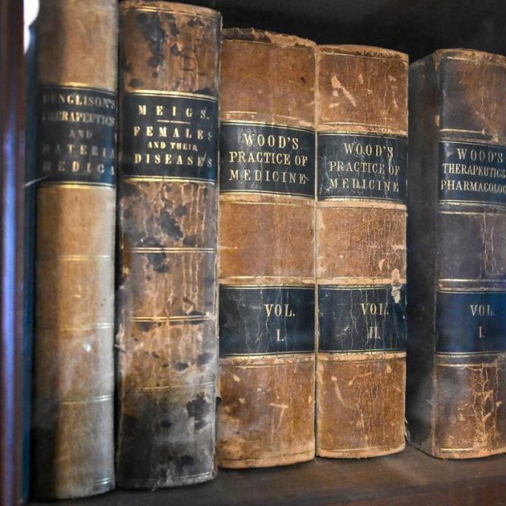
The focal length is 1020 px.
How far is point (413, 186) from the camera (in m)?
0.60
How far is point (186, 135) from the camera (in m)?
0.53
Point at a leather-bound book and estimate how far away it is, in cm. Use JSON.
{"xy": [265, 249], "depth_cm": 55.5}
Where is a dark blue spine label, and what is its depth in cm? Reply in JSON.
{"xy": [76, 135], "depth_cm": 50.2}
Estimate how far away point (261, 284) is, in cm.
55.4
